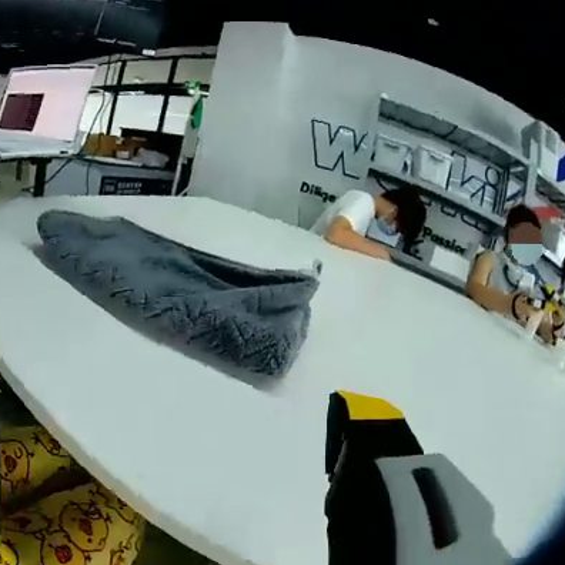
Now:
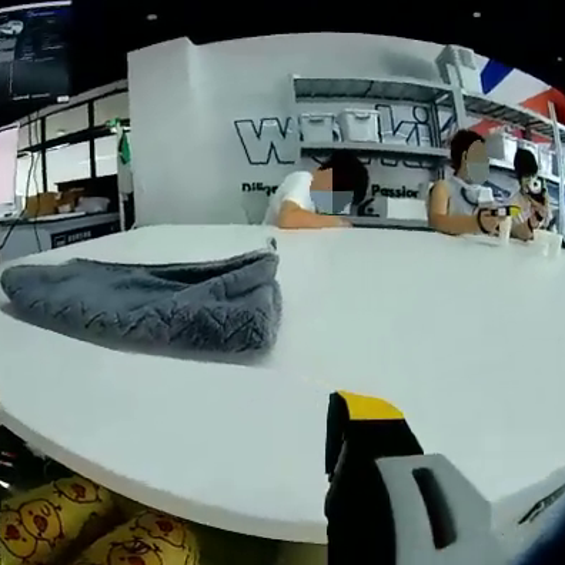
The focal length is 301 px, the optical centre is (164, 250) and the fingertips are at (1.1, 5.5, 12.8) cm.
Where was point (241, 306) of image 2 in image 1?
[269, 327]
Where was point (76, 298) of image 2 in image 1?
[109, 264]
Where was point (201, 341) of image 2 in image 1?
[220, 349]
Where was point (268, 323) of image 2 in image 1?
[289, 353]
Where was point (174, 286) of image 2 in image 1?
[210, 280]
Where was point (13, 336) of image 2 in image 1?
[37, 282]
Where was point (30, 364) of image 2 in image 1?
[45, 320]
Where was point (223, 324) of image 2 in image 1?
[246, 340]
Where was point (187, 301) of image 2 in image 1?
[218, 305]
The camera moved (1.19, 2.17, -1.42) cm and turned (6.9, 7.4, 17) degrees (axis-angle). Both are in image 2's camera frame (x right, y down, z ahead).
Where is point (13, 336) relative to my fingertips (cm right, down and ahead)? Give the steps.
Match in image 1: (37, 282)
Lens distortion: too large to triangulate
Depth by eye ≈ 30.8 cm
Right of the camera ≈ -17.4 cm
Down from the camera ≈ 9.9 cm
Offset = (right, down, depth) − fingertips = (-17.4, 9.9, 30.8) − (1.1, 5.5, 12.8) = (-18.5, 4.4, 18.0) cm
Between the fingers? no
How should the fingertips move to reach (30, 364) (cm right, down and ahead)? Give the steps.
Match in image 1: (45, 320)
Lens distortion: too large to triangulate
Depth by eye ≈ 24.9 cm
Right of the camera ≈ -12.5 cm
Down from the camera ≈ 10.7 cm
Offset = (right, down, depth) − fingertips = (-12.5, 10.7, 24.9) − (1.1, 5.5, 12.8) = (-13.6, 5.2, 12.1) cm
Between the fingers? no
